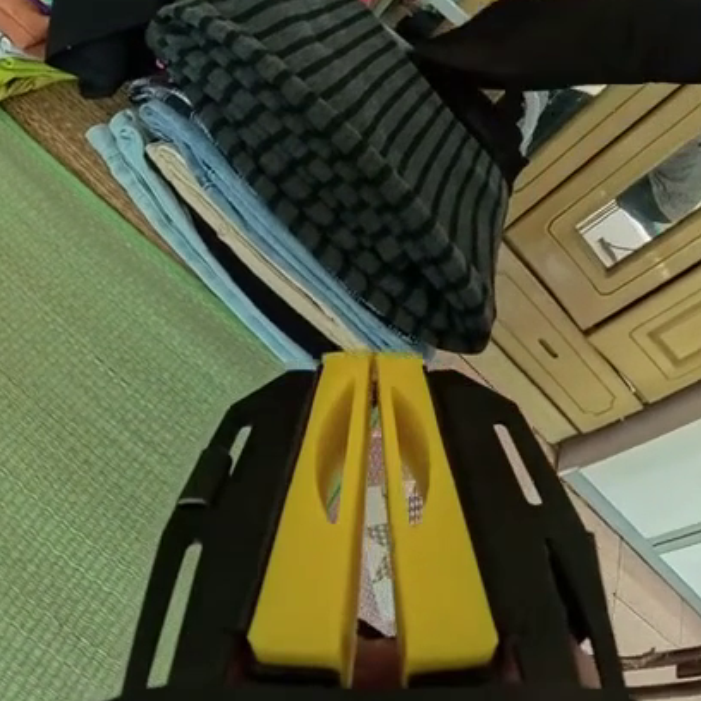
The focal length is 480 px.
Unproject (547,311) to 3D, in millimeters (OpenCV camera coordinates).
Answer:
(549, -113, 1281)

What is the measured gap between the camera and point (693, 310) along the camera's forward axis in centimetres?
103.5

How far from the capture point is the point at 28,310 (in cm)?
38.6

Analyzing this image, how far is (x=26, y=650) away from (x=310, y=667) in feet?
1.12

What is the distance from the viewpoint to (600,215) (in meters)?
1.07

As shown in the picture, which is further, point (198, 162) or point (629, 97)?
point (629, 97)

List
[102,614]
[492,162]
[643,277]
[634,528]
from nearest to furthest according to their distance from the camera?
[102,614] < [492,162] < [643,277] < [634,528]

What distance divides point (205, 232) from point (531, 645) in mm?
504

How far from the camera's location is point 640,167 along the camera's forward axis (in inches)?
36.86

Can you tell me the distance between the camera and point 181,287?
489mm

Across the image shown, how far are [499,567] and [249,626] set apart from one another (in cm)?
4.0

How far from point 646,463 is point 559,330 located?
51.2 cm

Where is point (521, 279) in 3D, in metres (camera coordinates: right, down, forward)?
(0.464, -0.198, 1.260)

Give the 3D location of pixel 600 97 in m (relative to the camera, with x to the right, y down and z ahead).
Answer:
(0.540, -0.567, 0.896)

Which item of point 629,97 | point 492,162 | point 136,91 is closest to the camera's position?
point 136,91

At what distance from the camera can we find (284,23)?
0.41 metres

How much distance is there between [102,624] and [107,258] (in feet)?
1.12

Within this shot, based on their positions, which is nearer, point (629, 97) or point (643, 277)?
point (629, 97)

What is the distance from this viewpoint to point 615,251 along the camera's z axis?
110.4cm

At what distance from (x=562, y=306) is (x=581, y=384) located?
28.1 cm

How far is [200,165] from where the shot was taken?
45.6cm

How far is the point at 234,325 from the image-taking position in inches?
19.71

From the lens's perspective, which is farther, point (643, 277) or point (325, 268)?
point (643, 277)
